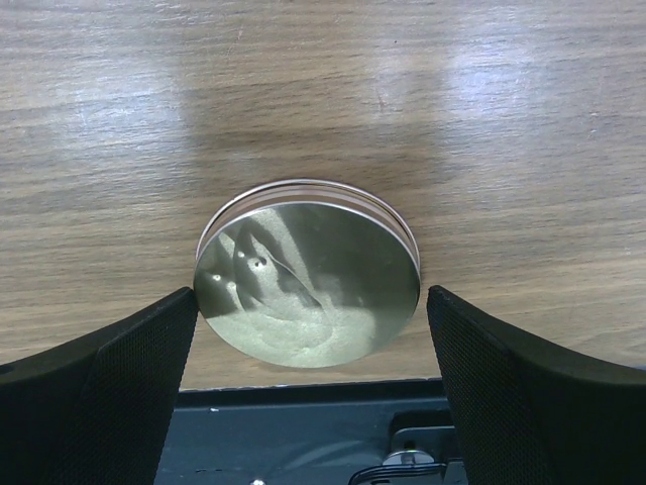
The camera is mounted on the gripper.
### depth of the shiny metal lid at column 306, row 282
I'd estimate 13.7 centimeters.

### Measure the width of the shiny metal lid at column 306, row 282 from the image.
My estimate is 7.9 centimeters.

